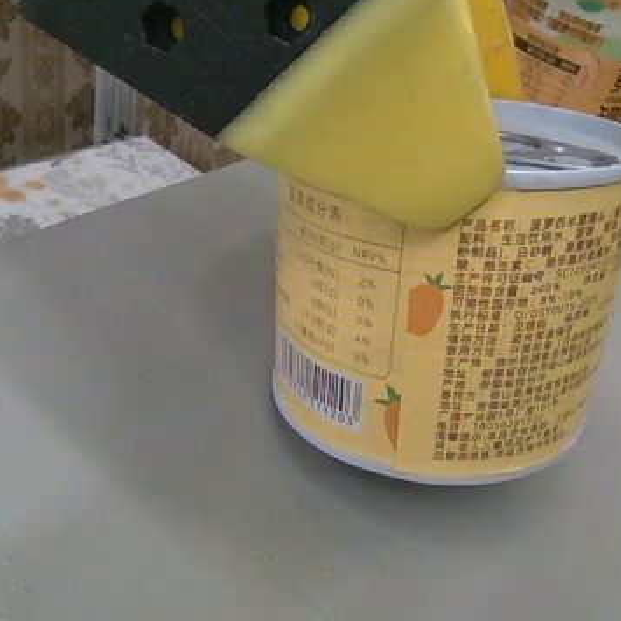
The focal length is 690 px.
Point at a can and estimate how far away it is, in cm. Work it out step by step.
Location: (439, 354)
Edge pixels: (278, 240), (606, 326)
Apparent size = sqrt((606 - 278)^2 + (326 - 240)^2) = 339 px
Actual size: about 6.2 cm
Distance from the camera = focal length * actual size / apparent size = 690 * 6.2 / 339 = 12.6 cm
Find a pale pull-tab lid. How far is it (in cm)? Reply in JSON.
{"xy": [534, 153], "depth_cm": 13.1}
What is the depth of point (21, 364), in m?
0.155
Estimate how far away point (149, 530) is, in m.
0.131
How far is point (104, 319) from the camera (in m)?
0.173
